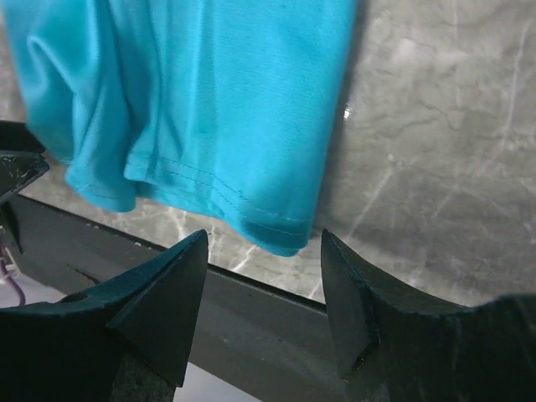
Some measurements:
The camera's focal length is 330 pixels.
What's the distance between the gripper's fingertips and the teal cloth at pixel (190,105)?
About 7.7cm
